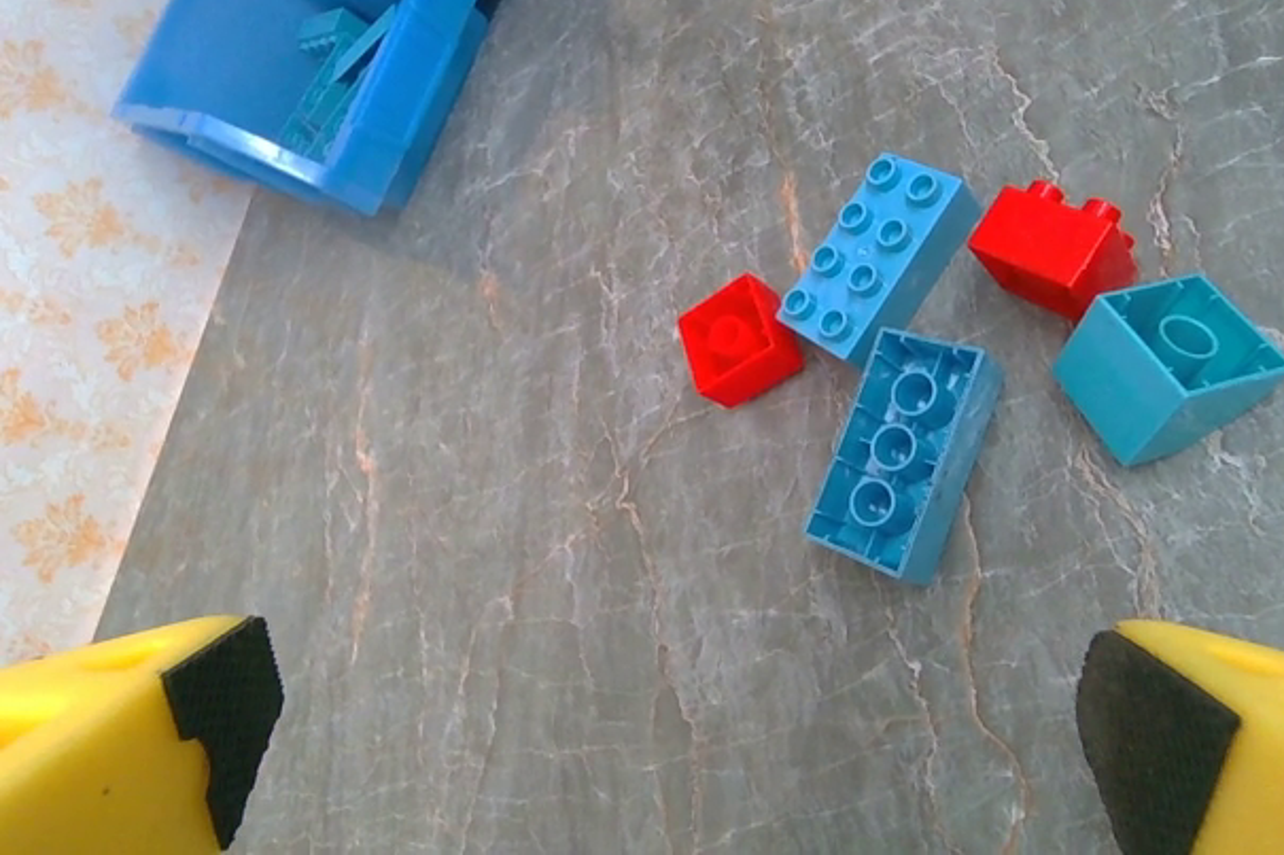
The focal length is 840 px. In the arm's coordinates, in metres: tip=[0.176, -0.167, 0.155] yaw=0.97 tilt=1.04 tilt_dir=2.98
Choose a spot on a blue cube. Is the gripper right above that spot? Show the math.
Blue cube: pixel (1174, 368)
Where the gripper would land: (1049, 698)
Offset right in the image: about 0.046 m
Offset up in the image: about 0.069 m
Image right, in the arm's axes = (cos(yaw), sin(yaw)) = (cos(0.97), sin(0.97)) = (0.565, 0.825)
Image up, in the arm's axes = (-sin(yaw), cos(yaw)) = (-0.825, 0.565)
Move = offset right * image right + offset up * image up = 0.046 * (0.565, 0.825) + 0.069 * (-0.825, 0.565) = (-0.031, 0.077) m
New position = tip + move = (0.176, -0.167) + (-0.031, 0.077) = (0.145, -0.090) m
Length of the move = sqrt((-0.031)^2 + 0.077^2) = 0.083 m
Lined up (within 0.02 m)? 0.083 >= 0.02, so no
